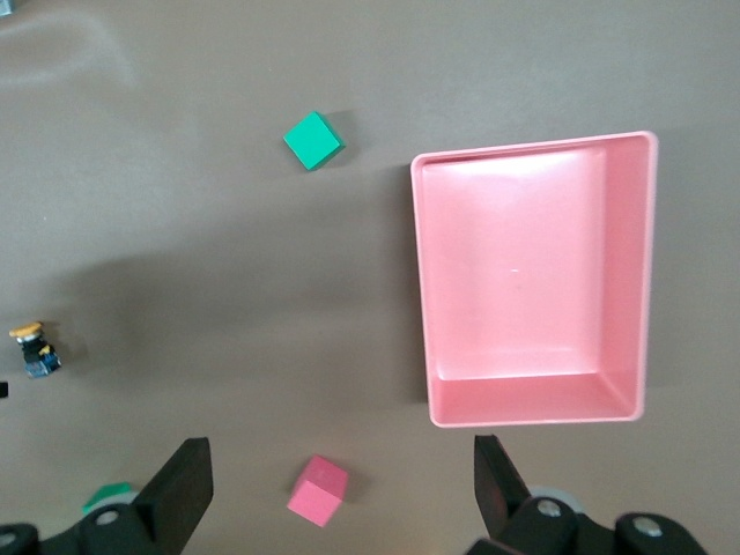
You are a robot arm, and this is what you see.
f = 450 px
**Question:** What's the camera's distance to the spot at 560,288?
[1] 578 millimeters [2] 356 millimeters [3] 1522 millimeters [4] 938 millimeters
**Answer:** 1

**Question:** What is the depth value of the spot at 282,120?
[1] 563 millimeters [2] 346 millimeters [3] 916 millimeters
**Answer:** 1

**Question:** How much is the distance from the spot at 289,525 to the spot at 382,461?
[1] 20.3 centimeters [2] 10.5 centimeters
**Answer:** 1

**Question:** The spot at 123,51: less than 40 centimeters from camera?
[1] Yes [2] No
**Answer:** 2

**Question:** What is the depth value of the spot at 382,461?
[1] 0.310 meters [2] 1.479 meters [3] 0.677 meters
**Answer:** 3

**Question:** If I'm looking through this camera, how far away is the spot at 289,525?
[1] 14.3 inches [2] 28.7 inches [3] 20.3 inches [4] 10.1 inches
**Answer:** 2

